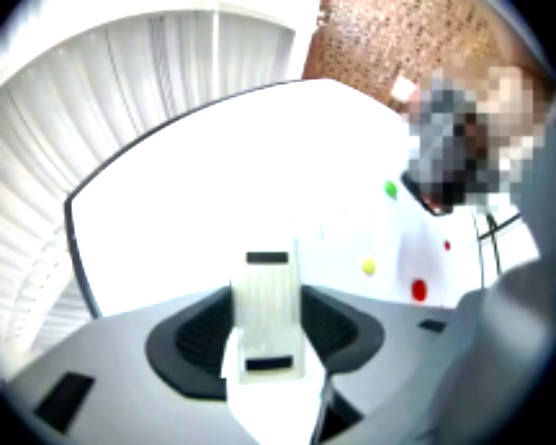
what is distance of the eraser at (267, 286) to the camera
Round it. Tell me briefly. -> The eraser at (267, 286) sits about 0.11 metres away.
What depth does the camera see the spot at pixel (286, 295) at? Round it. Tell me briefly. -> Close to 0.11 metres.
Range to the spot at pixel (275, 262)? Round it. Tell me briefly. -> Depth: 0.11 metres.
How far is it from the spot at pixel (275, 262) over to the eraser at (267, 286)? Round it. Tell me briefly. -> Estimated: 0.02 metres.
